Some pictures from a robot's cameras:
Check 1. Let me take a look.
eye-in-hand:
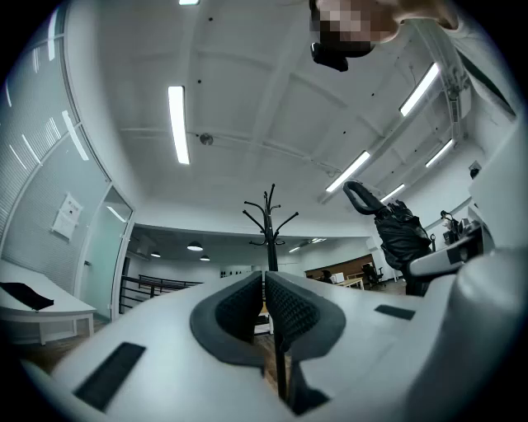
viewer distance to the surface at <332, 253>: 19.2 feet
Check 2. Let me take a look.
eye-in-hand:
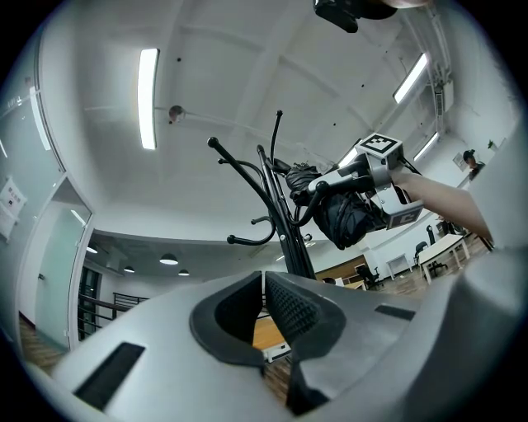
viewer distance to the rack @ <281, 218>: 0.9 feet
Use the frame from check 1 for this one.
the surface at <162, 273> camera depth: 16.1 feet
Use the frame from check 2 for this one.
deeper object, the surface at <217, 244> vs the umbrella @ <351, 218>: the surface at <217, 244>
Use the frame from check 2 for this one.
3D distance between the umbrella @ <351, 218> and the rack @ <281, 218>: 0.5 feet
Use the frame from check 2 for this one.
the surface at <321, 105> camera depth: 6.3 feet
